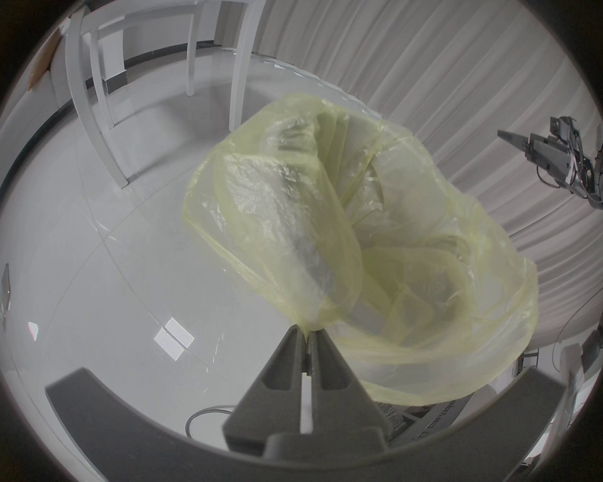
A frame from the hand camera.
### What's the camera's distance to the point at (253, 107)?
~49.4 centimetres

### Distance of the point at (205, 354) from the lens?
~20.7 centimetres

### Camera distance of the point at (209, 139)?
~36.9 centimetres

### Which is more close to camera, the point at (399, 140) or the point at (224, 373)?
the point at (399, 140)

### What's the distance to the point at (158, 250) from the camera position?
~23.8 centimetres

